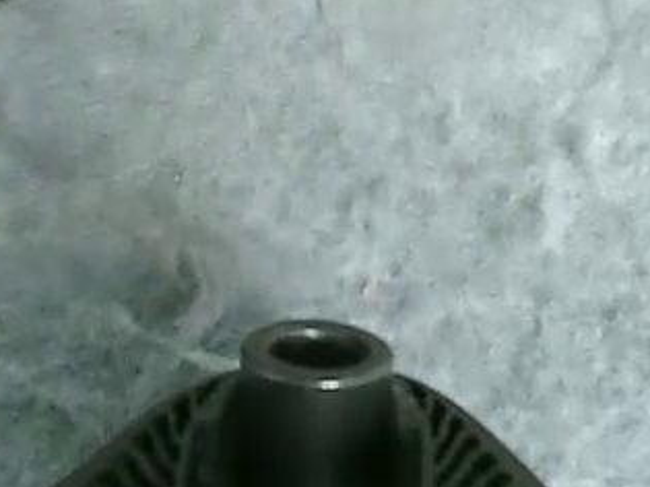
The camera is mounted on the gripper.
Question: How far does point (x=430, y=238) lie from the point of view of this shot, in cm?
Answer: Its depth is about 19.8 centimetres.

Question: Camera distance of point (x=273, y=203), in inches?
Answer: Roughly 7.8 inches from the viewpoint.

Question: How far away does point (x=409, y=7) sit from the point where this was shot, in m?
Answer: Around 0.222 metres.

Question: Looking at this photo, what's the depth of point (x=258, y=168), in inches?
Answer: It's roughly 8.0 inches from the lens.

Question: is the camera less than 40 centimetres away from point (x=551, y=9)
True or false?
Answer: true

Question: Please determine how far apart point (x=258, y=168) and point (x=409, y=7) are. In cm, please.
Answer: Looks like 5.7 centimetres.

